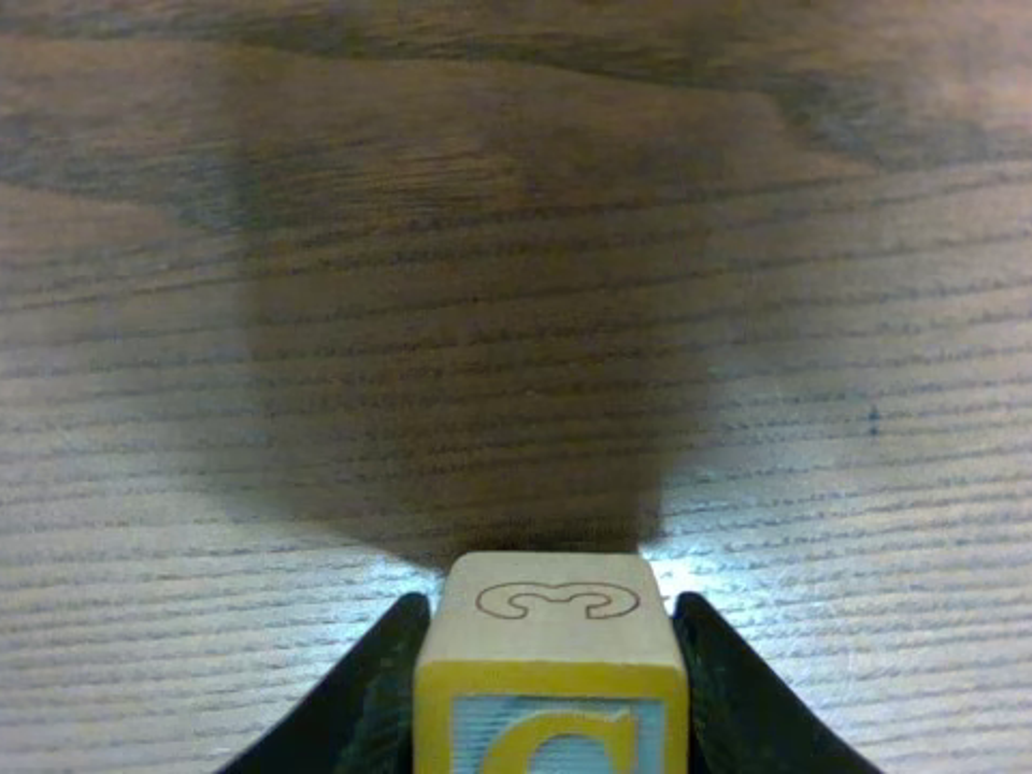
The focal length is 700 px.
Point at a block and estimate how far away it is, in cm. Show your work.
Pixel: (551, 678)
Edges: (418, 663), (682, 663)
Span in the image = 682 - 418 = 264 px
True span ~ 2.8 cm
Distance = focal length * true span / span in the image = 700 * 2.8 / 264 = 7.4 cm
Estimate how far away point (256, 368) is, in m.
0.096
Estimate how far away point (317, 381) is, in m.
0.097
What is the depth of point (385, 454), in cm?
10.1
